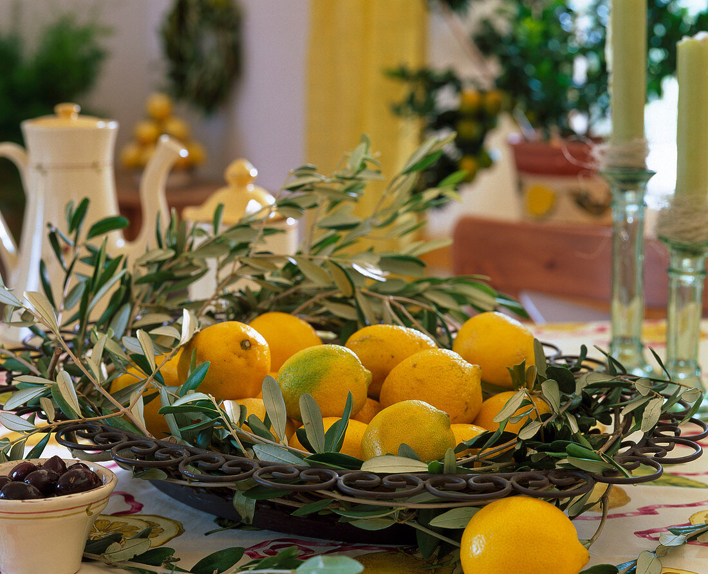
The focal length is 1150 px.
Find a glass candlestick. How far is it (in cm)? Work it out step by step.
Position in the image: (627, 266)
Opposite edges: (627, 168), (629, 372)
Apparent size = sqrt((629 - 627)^2 + (372 - 168)^2) = 204 px
Real size: about 19.1 cm
Depth = focal length * real size / apparent size = 1150 * 19.1 / 204 = 107.7 cm
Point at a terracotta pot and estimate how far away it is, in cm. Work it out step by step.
Position in the image: (560, 182)
Opposite edges: (509, 143), (610, 220)
Apparent size = sqrt((610 - 509)^2 + (220 - 143)^2) = 127 px
Real size: about 21.8 cm
Depth = focal length * real size / apparent size = 1150 * 21.8 / 127 = 197.4 cm
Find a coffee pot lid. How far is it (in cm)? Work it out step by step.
Position in the image: (70, 119)
Opposite edges: (27, 120), (117, 122)
Apparent size = sqrt((117 - 27)^2 + (122 - 120)^2) = 90 px
Real size: about 9.9 cm
Depth = focal length * real size / apparent size = 1150 * 9.9 / 90 = 126.5 cm
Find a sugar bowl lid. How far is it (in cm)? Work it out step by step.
Position in the image: (234, 197)
Opposite edges: (185, 218), (259, 186)
Apparent size = sqrt((259 - 185)^2 + (218 - 186)^2) = 81 px
Real size: about 8.5 cm
Depth = focal length * real size / apparent size = 1150 * 8.5 / 81 = 120.7 cm
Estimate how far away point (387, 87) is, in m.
2.59
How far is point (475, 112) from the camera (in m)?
2.13
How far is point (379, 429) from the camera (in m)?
0.78
